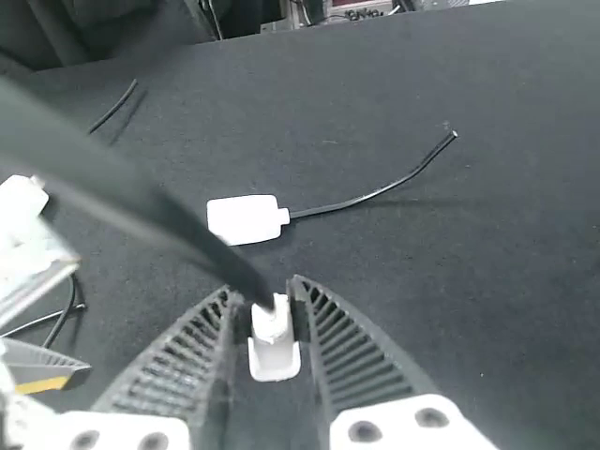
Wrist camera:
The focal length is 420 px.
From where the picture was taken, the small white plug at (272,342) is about 4.7 inches away.
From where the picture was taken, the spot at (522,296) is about 9.9 inches away.
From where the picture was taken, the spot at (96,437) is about 2.8 inches away.
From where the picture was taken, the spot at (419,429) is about 2.9 inches away.
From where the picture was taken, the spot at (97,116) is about 14.8 inches away.
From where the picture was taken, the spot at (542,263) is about 10.2 inches away.
